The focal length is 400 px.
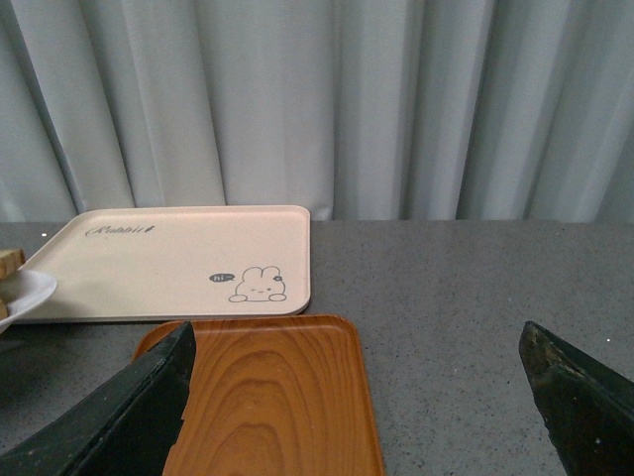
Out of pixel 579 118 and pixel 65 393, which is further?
pixel 579 118

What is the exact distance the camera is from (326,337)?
41.6cm

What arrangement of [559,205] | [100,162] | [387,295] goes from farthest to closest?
[559,205]
[100,162]
[387,295]

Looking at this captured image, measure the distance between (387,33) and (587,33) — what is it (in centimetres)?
27.3

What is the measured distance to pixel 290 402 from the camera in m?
0.349

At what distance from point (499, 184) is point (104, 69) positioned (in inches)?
24.20

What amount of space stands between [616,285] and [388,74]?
1.315 feet

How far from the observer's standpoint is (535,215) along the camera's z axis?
0.668 metres

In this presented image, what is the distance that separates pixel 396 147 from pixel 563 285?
29.1cm

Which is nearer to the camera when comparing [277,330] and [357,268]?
[277,330]

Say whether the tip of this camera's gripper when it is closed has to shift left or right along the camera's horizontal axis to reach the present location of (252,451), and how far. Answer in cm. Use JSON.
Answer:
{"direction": "left", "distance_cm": 6.0}

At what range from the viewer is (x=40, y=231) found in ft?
2.069

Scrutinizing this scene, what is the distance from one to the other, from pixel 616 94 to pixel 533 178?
15.2 centimetres

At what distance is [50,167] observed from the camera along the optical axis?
0.608 metres

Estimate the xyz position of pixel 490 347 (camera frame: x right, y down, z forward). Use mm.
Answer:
(179, 108, 406)

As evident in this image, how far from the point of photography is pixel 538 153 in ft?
1.986

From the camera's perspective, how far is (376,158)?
0.604 m

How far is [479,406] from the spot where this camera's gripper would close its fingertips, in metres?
0.308

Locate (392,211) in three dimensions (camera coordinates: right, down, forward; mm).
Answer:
(123, -51, 646)

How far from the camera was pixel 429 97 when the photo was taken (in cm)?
58.0

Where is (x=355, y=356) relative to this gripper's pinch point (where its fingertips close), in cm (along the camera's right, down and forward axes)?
(3.0, 9.1, 29.2)

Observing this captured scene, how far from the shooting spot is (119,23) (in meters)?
0.507

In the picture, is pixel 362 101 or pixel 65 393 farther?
pixel 362 101

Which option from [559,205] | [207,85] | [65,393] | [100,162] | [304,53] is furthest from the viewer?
[559,205]

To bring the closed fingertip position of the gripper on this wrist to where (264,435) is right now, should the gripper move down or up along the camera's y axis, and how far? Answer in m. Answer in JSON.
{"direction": "down", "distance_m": 0.136}

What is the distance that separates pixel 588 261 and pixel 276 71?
0.502 m

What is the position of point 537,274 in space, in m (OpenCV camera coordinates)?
(0.290, 0.042, 0.516)
